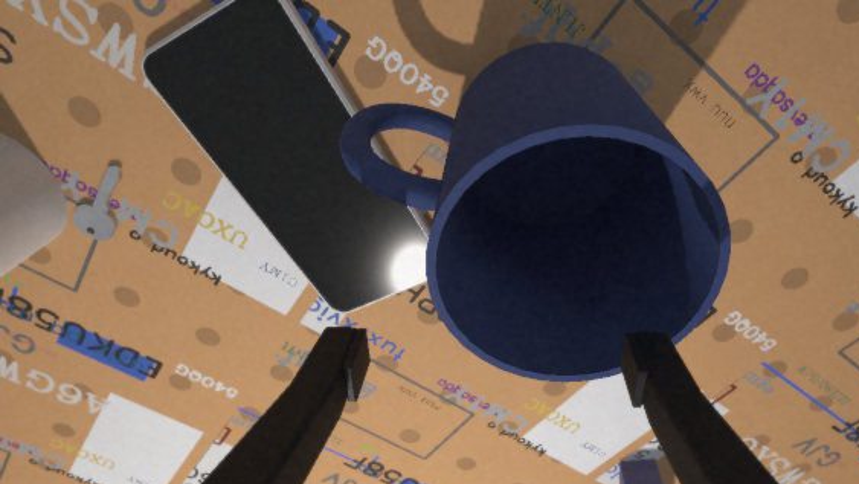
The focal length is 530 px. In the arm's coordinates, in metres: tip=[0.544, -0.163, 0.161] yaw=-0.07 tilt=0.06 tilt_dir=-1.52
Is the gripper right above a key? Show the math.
Key: pixel (99, 209)
Going straight down, the gripper lands at: (495, 177)
Gap right in the picture ≈ -0.199 m
Gap up in the picture ≈ -0.018 m
Picture right, in the arm's axes = (cos(yaw), sin(yaw)) = (cos(-0.07), sin(-0.07)) = (0.998, -0.070)
Picture up, in the arm's axes = (-sin(yaw), cos(yaw)) = (0.070, 0.998)
Move = gap right × picture right + gap up × picture up = -0.199 × (0.998, -0.070) + (-0.018) × (0.070, 0.998) = (-0.200, -0.004) m
Target = tip + move = (0.544, -0.163) + (-0.200, -0.004) = (0.344, -0.167) m
Length of the move = √((-0.200)² + (-0.004)²) = 0.200 m
Lined up (within 0.02 m)? 0.200 ≥ 0.02, so no
